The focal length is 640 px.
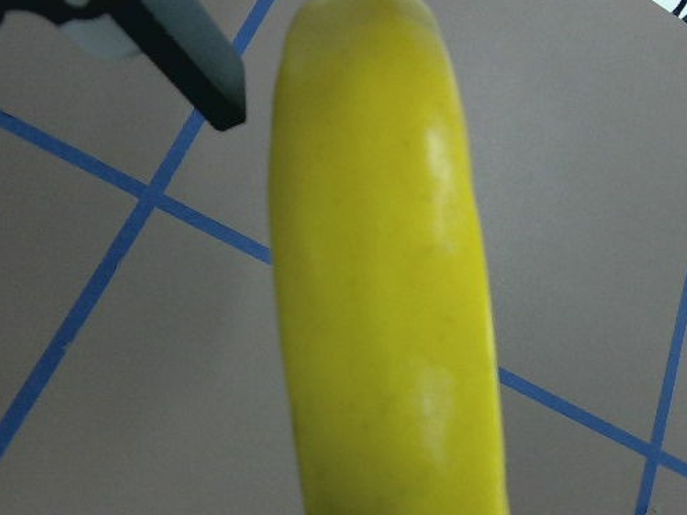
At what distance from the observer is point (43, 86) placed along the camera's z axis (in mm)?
399

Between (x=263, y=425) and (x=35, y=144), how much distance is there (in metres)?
0.217

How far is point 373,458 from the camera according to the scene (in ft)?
0.347

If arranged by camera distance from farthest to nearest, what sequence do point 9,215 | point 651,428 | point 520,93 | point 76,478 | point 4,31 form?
point 520,93 → point 651,428 → point 4,31 → point 9,215 → point 76,478

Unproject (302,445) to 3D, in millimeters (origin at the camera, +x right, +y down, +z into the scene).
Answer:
(-7, 34, 116)

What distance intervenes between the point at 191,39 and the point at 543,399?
0.373 metres

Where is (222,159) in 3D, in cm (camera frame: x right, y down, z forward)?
(-7.9, -6.4, 42.1)

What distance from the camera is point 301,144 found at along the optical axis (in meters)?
0.114

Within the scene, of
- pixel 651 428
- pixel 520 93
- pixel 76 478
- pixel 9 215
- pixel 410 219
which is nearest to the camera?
pixel 410 219

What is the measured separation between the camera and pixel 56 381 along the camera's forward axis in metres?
0.354

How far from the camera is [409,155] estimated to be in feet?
0.355

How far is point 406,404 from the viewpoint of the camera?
10.4 centimetres

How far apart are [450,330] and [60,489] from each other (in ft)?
1.012

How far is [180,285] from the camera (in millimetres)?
390

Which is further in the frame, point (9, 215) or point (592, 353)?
point (592, 353)

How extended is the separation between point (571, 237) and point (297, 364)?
41.8 centimetres

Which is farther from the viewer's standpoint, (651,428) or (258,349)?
(651,428)

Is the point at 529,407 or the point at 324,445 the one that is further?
the point at 529,407

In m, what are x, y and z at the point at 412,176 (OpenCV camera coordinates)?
(0.012, -0.014, 0.108)

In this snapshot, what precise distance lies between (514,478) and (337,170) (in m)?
0.367

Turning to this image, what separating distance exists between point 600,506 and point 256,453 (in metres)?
0.241

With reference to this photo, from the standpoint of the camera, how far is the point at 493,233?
0.468 meters

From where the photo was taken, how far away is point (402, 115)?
11.0 cm
